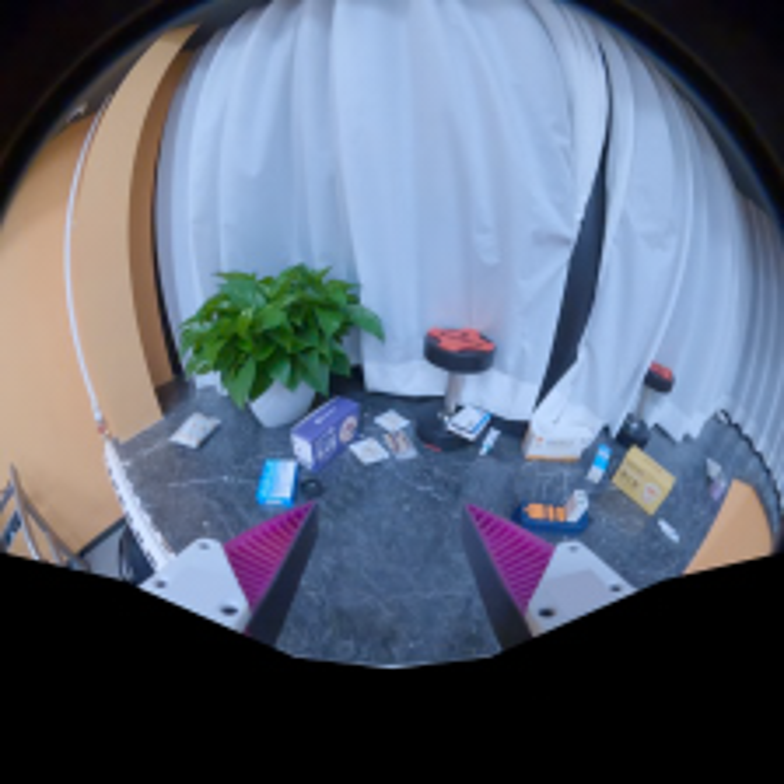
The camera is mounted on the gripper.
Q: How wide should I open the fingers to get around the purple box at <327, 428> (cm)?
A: Something like 9.5 centimeters.
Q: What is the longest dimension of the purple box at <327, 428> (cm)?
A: That's around 19.7 centimeters.
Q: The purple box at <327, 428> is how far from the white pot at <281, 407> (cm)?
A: About 16.3 centimeters apart.
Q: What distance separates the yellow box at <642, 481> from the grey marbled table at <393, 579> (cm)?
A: 63.6 centimeters
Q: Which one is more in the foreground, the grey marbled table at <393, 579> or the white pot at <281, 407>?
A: The grey marbled table is in front.
